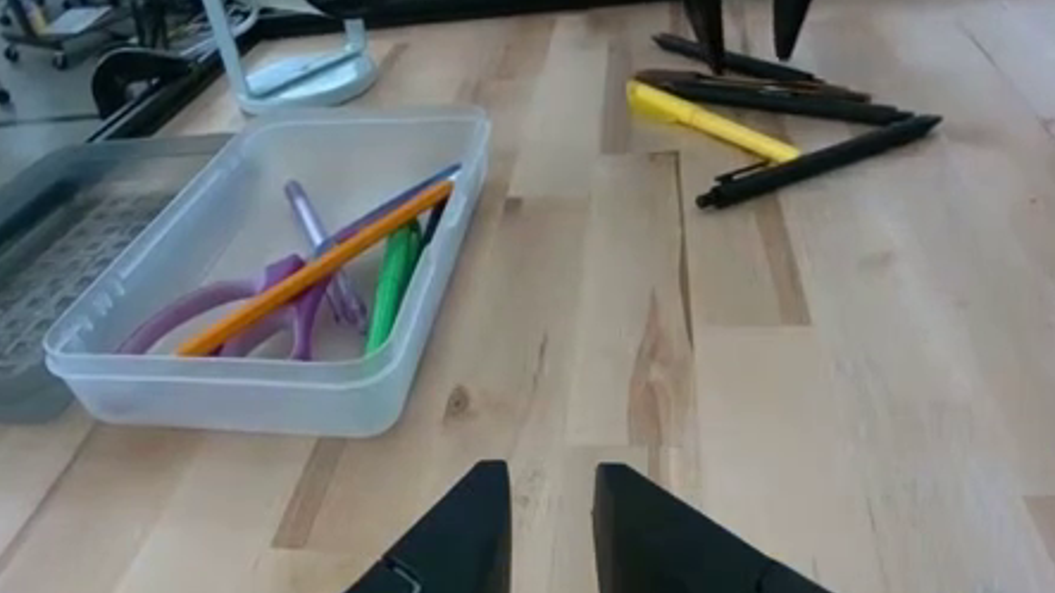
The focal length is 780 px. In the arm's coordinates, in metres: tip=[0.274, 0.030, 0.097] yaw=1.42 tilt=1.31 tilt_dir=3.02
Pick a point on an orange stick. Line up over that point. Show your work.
Orange stick: pixel (310, 270)
Going straight down, the gripper lands: below the picture
Error right in the picture ~ -0.088 m
Error up in the picture ~ 0.198 m
Picture right, in the arm's axes = (cos(yaw), sin(yaw)) = (cos(1.42), sin(1.42)) = (0.150, 0.989)
Picture up, in the arm's axes = (-sin(yaw), cos(yaw)) = (-0.989, 0.150)
Move = error right * picture right + error up * picture up = -0.088 * (0.150, 0.989) + 0.198 * (-0.989, 0.150) = (-0.209, -0.057) m
New position = tip + move = (0.274, 0.030) + (-0.209, -0.057) = (0.065, -0.027) m
Length of the move = sqrt((-0.209)**2 + (-0.057)**2) = 0.217 m
Lined up before the move (within 0.02 m)? 0.217 >= 0.02, so no
